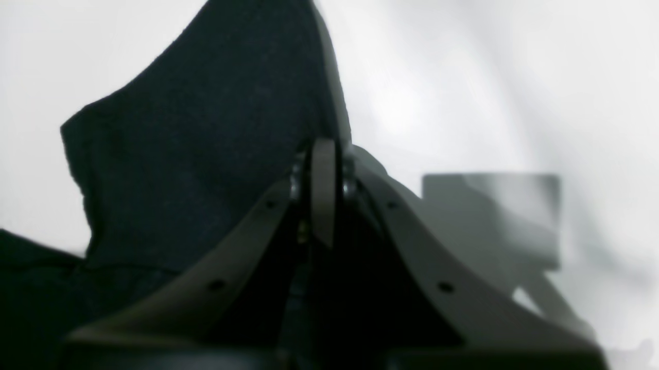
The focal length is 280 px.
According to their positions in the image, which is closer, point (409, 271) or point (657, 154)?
point (409, 271)

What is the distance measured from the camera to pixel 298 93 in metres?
0.142

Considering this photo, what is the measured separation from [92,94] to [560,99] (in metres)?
0.277

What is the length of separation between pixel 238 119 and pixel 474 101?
0.119 m

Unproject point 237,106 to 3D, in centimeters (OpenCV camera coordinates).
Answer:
(-4.8, -4.1, 14.7)

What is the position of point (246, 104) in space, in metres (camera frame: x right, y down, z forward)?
(-0.043, -0.042, 0.146)

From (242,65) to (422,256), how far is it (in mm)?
132

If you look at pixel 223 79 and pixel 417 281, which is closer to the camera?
pixel 417 281

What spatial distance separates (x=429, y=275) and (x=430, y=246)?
1.0cm

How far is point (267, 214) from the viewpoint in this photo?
82 millimetres

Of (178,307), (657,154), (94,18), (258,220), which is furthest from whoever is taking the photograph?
(94,18)

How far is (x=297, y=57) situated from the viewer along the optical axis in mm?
142

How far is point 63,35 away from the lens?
0.196m

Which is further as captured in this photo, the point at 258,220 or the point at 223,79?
the point at 223,79

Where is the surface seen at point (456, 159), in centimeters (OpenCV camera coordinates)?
(6.4, -1.3, 14.2)

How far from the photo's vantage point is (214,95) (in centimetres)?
15.0

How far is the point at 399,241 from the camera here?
0.229 ft

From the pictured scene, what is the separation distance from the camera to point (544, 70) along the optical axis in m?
0.129

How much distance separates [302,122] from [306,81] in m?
0.020

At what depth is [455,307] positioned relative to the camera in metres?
0.052

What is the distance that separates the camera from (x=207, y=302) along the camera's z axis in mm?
54

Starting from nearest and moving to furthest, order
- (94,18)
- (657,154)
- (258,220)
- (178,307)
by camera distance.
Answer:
(178,307), (258,220), (657,154), (94,18)

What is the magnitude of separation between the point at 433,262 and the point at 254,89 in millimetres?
122
